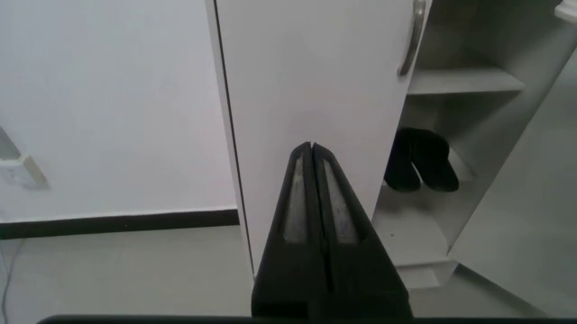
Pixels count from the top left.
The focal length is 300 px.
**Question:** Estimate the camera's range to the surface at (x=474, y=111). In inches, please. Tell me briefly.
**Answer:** About 21 inches from the camera.

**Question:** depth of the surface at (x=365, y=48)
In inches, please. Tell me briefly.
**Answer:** About 12 inches from the camera.

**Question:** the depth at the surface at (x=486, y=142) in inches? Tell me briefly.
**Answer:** It's about 20 inches away.

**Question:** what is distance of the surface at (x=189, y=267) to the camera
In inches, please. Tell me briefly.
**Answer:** Close to 29 inches.

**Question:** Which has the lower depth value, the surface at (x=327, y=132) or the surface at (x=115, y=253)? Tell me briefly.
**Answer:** The surface at (x=327, y=132) sits closer.

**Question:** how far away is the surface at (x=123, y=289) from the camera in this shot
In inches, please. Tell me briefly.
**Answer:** 27 inches.

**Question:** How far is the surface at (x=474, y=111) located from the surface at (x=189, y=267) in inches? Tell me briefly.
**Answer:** That's roughly 28 inches.

